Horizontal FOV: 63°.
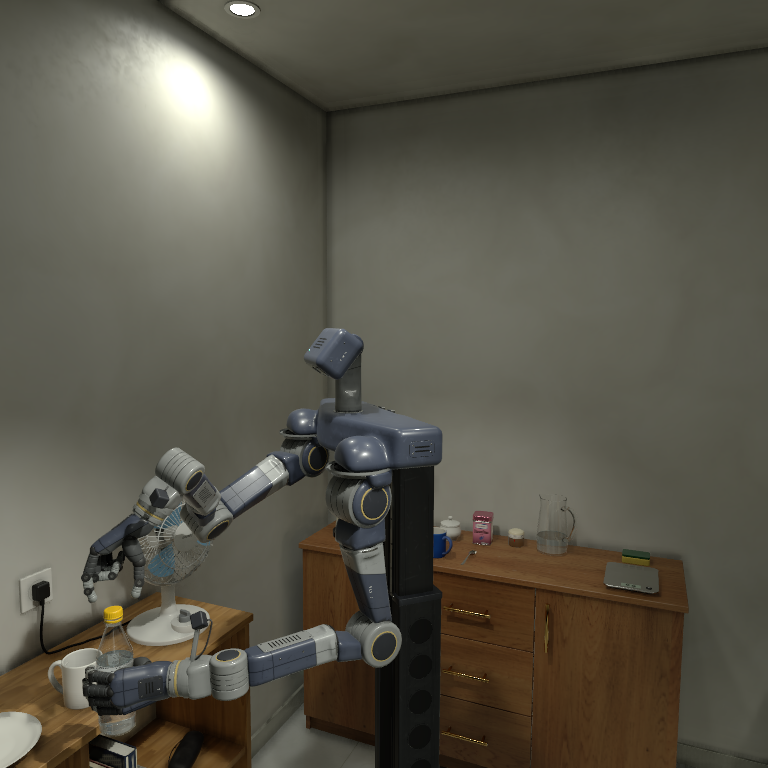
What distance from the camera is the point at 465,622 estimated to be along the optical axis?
7.330ft

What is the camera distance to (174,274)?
1.912m

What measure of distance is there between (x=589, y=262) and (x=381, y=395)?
102.1cm

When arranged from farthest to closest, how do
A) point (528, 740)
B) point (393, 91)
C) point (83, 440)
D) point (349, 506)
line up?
point (393, 91) > point (528, 740) > point (83, 440) > point (349, 506)

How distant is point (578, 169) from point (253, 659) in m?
2.042

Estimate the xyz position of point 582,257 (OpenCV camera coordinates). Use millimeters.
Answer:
(758, -483, 2370)

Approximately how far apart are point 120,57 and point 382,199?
121.5cm

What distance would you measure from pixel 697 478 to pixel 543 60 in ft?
5.263

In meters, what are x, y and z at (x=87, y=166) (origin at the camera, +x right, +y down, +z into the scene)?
(-0.766, -0.562, 1.604)

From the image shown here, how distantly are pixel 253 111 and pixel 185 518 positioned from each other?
5.079 feet

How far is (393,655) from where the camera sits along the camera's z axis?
1250 mm

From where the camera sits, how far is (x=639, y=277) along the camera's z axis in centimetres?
229.7

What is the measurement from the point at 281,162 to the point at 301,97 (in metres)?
0.334

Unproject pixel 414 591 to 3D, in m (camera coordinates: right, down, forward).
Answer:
(0.071, 0.486, 1.453)

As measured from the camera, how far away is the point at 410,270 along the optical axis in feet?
8.685

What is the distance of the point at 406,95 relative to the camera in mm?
2538

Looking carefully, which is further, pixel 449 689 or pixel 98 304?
pixel 449 689

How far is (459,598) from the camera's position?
7.334 feet

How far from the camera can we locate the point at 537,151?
2401 millimetres

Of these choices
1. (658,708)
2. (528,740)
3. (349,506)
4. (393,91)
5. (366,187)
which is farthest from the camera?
(366,187)

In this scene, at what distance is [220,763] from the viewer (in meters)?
1.692

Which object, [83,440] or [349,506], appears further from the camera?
[83,440]
